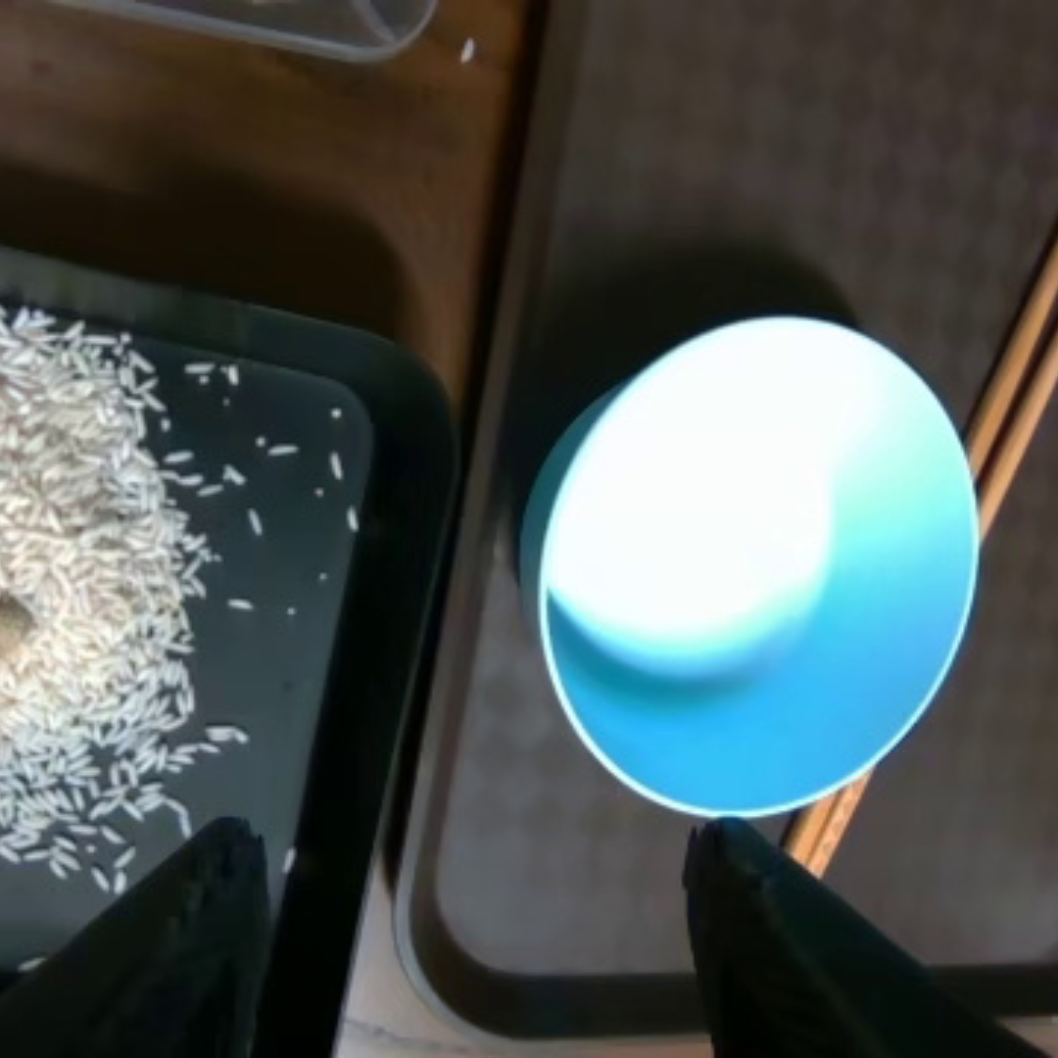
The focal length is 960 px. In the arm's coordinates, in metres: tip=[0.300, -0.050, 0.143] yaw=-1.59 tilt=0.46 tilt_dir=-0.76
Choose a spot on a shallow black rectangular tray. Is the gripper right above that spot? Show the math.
Shallow black rectangular tray: at (304, 665)
Going straight down, the gripper lands at: (275, 594)
Offset right in the image ≈ 0.007 m
Offset up in the image ≈ -0.018 m
Image right, in the arm's axes = (cos(yaw), sin(yaw)) = (cos(-1.59), sin(-1.59)) = (-0.019, -1.000)
Image up, in the arm's axes = (-sin(yaw), cos(yaw)) = (1.000, -0.019)
Move = offset right × image right + offset up × image up = 0.007 × (-0.019, -1.000) + (-0.018) × (1.000, -0.019) = (-0.018, -0.007) m
Target = tip + move = (0.300, -0.050) + (-0.018, -0.007) = (0.282, -0.057) m
Distance to move = √((-0.018)² + (-0.007)²) = 0.019 m
Lined up (within 0.02 m)? 0.019 < 0.02, so yes
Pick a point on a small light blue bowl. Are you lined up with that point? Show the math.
Small light blue bowl: at (747, 553)
Going straight down, the gripper lands at: (275, 594)
Offset right in the image ≈ 0.130 m
Offset up in the image ≈ 0.007 m
Image right, in the arm's axes = (cos(yaw), sin(yaw)) = (cos(-1.59), sin(-1.59)) = (-0.019, -1.000)
Image up, in the arm's axes = (-sin(yaw), cos(yaw)) = (1.000, -0.019)
Move = offset right × image right + offset up × image up = 0.130 × (-0.019, -1.000) + 0.007 × (1.000, -0.019) = (0.005, -0.130) m
Target = tip + move = (0.300, -0.050) + (0.005, -0.130) = (0.305, -0.180) m
Distance to move = √(0.005² + (-0.130)²) = 0.130 m
Lined up (within 0.02 m)? 0.130 ≥ 0.02, so no
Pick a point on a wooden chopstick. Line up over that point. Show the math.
Wooden chopstick: at (997, 454)
Going straight down, the gripper lands at: (275, 594)
Offset right in the image ≈ 0.221 m
Offset up in the image ≈ 0.035 m
Image right, in the arm's axes = (cos(yaw), sin(yaw)) = (cos(-1.59), sin(-1.59)) = (-0.019, -1.000)
Image up, in the arm's axes = (-sin(yaw), cos(yaw)) = (1.000, -0.019)
Move = offset right × image right + offset up × image up = 0.221 × (-0.019, -1.000) + 0.035 × (1.000, -0.019) = (0.031, -0.222) m
Target = tip + move = (0.300, -0.050) + (0.031, -0.222) = (0.331, -0.272) m
Distance to move = √(0.031² + (-0.222)²) = 0.224 m
Already lined up (within 0.02 m)? 0.224 ≥ 0.02, so no
